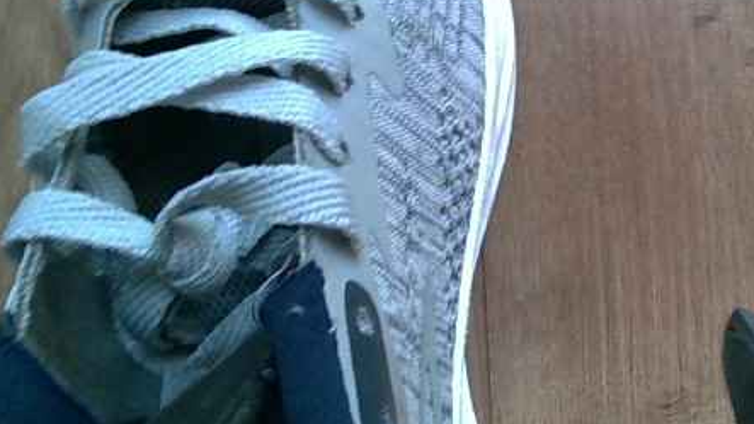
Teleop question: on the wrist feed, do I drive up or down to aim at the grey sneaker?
up
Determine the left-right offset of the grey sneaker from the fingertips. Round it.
left by 3 centimeters
